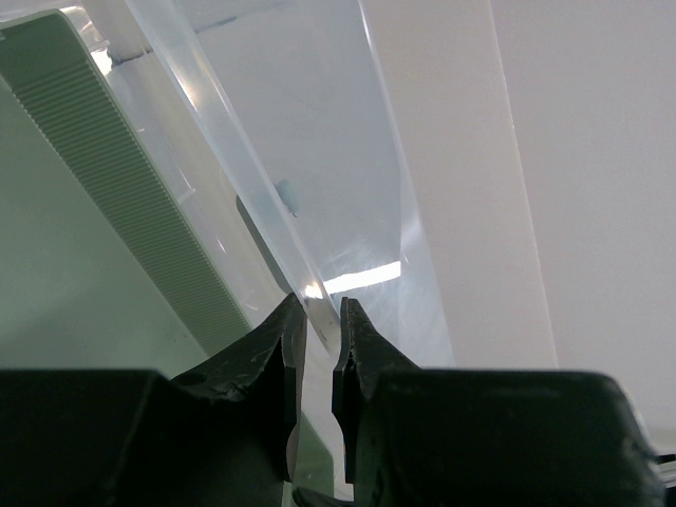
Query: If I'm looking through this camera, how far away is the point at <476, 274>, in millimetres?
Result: Approx. 724 millimeters.
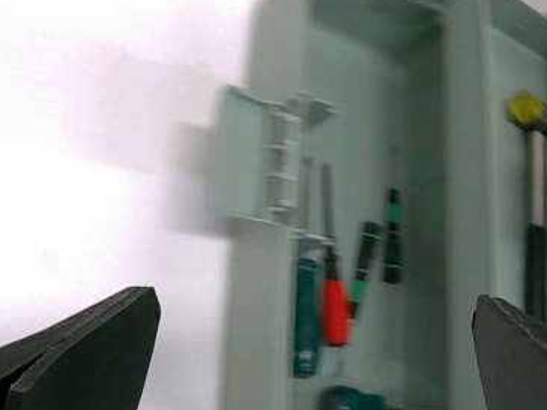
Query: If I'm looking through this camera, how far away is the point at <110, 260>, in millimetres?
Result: Approx. 435 millimeters.
